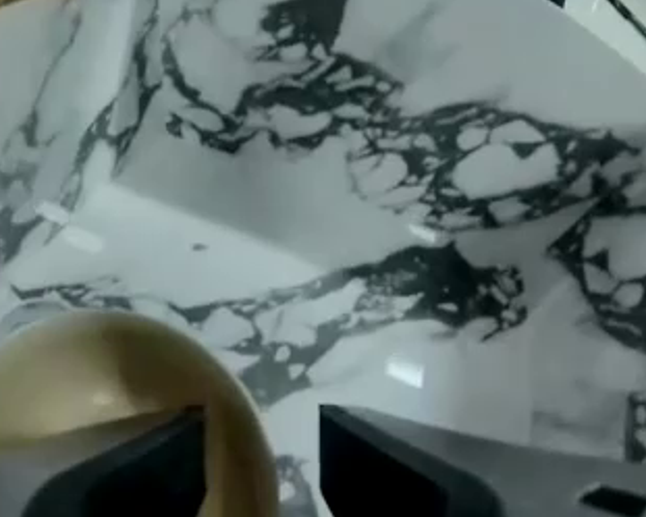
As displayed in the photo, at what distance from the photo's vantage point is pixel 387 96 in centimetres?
18.0

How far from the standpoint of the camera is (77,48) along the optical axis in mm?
120

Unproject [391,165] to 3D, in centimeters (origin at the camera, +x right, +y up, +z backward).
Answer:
(4.7, 6.3, -20.9)

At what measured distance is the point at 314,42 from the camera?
164mm

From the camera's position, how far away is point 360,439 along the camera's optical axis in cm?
7.5

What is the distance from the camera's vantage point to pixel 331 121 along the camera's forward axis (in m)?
0.196

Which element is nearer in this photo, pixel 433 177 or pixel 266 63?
pixel 266 63

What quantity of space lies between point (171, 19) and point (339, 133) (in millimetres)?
135

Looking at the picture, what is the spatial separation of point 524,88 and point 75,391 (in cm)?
27.8

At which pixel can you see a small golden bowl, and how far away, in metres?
(92, 391), 0.104 metres

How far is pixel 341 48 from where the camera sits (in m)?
0.165

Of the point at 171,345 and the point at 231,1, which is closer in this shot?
the point at 171,345

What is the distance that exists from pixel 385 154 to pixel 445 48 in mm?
75

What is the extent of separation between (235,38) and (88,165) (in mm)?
127

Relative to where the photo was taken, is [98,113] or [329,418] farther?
[98,113]

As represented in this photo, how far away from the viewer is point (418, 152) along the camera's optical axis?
200 millimetres

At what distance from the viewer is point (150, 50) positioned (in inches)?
6.68

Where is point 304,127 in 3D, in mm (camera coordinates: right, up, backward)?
(-11, 88, -201)
